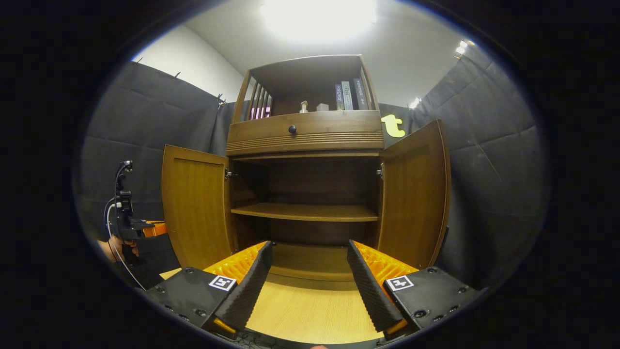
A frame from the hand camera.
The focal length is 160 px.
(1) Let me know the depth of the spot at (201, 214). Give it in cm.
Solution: 39.0 centimetres
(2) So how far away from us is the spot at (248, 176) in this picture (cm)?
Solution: 69.4 centimetres
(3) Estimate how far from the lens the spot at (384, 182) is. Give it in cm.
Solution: 41.4 centimetres
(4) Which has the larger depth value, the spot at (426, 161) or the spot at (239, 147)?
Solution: the spot at (239, 147)
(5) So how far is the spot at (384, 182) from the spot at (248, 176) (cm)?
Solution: 58.2 centimetres
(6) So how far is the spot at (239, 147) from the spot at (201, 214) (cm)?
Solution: 29.7 centimetres
